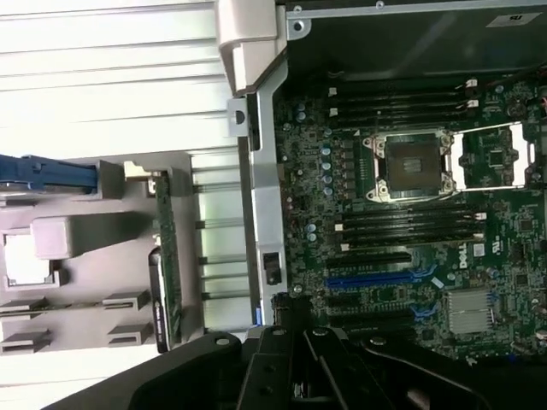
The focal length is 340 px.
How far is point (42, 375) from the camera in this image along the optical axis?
377 millimetres

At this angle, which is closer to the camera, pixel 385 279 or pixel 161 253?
pixel 161 253

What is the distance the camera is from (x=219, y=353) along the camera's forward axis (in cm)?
9.5

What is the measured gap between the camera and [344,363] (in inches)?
3.48

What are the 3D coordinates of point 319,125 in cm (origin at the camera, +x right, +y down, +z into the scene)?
(4.9, -8.7, 35.2)

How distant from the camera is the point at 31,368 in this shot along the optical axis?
37.7 centimetres

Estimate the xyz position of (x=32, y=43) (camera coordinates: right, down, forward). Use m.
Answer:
(-0.263, -0.181, 0.365)

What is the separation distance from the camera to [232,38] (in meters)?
0.202

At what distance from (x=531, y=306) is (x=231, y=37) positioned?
15.95 inches

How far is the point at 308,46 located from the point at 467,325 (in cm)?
32.5

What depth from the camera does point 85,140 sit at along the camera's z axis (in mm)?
368

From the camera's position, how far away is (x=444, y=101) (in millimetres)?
351

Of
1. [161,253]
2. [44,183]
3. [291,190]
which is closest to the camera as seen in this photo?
[44,183]

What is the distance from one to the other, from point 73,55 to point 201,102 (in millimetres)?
150

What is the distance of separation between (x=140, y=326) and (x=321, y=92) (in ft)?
1.030

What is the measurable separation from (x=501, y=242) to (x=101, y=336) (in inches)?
17.61

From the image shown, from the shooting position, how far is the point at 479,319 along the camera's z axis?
356mm

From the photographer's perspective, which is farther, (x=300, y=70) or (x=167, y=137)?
(x=167, y=137)

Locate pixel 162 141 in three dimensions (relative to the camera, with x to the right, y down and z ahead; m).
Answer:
(-0.121, -0.074, 0.369)

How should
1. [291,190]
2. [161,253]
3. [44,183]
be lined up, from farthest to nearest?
1. [291,190]
2. [161,253]
3. [44,183]

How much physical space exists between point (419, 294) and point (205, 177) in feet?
0.866

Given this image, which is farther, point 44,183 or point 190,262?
point 190,262

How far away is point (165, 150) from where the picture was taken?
1.210 ft
